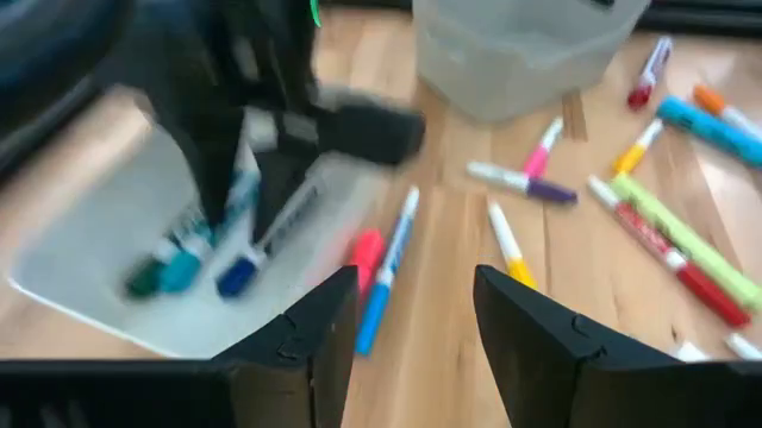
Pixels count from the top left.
<question>With image rows numbered from the top starting at zero, is the row number of the pink marker at (536, 164) smaller than that of the blue marker at (387, 271)?
a. yes
b. no</question>
<answer>a.</answer>
<question>Suppose someone rolled the green marker at (736, 284) directly at the pink marker at (536, 164). Would it head toward the right or left of the photo?
a. right
b. left</question>
<answer>b.</answer>
<question>If a detector's box for the green marker at (736, 284) landed squarely on the blue marker at (387, 271), is the box displaced to the left or right of where it belongs?
a. left
b. right</question>
<answer>a.</answer>
<question>Suppose you stand behind the camera facing the same way. Which shoulder, left or right, is the pink marker at (536, 164) closer to?
a. right
b. left</question>
<answer>a.</answer>
